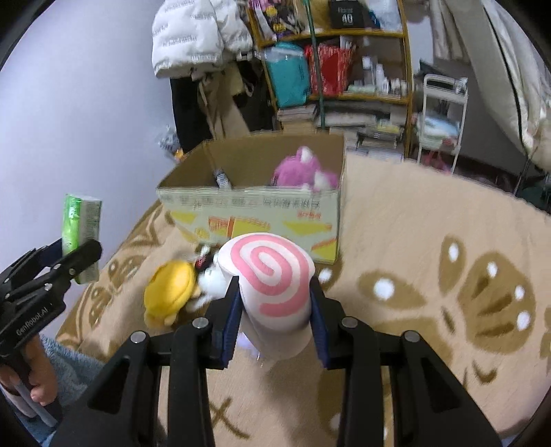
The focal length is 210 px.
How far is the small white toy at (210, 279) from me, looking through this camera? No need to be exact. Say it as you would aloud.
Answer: Two hundred forty-six millimetres.
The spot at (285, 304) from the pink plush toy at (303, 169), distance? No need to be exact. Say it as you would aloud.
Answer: One hundred eighty-four millimetres.
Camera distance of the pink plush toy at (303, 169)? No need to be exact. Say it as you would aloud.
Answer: Two hundred forty-five millimetres.
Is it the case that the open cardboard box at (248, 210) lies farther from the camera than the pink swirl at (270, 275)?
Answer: Yes.
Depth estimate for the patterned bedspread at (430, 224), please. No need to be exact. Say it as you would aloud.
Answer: Two hundred sixty-two millimetres.
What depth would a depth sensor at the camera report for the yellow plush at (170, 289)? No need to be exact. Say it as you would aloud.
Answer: Two hundred thirty-three millimetres.
